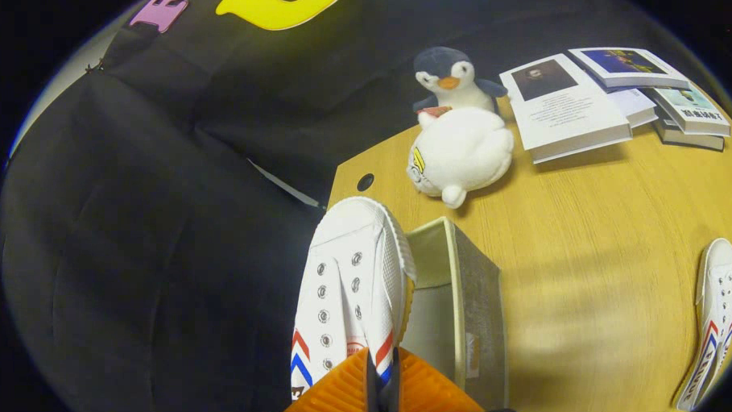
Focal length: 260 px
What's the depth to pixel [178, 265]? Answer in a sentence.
The depth at pixel [178, 265] is 64.0 centimeters.
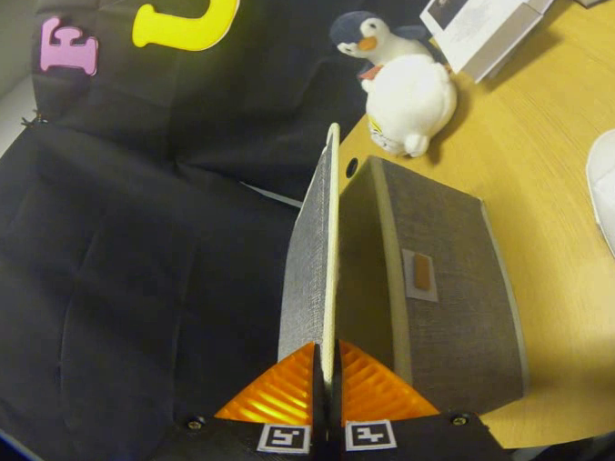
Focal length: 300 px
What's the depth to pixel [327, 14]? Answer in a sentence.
The depth at pixel [327, 14] is 53.1 centimeters.
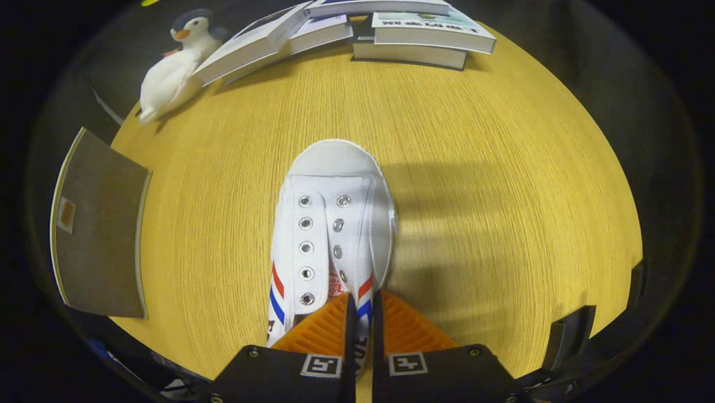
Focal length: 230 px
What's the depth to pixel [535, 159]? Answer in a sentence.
The depth at pixel [535, 159] is 19.3 centimeters.
